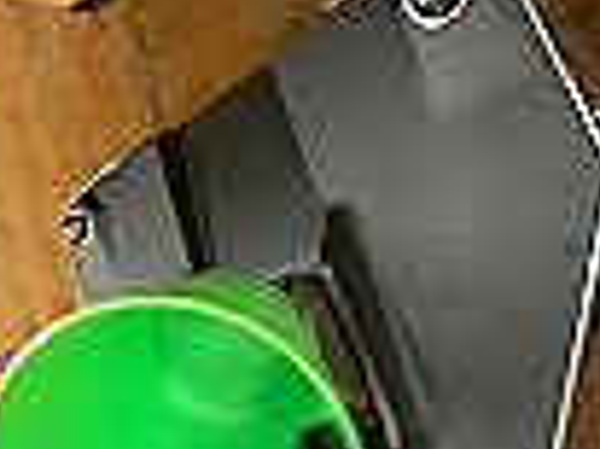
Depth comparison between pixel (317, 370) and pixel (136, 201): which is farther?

pixel (136, 201)

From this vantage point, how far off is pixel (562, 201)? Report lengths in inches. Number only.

16

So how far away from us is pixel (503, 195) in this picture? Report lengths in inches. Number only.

17

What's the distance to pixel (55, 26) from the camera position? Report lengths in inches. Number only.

42

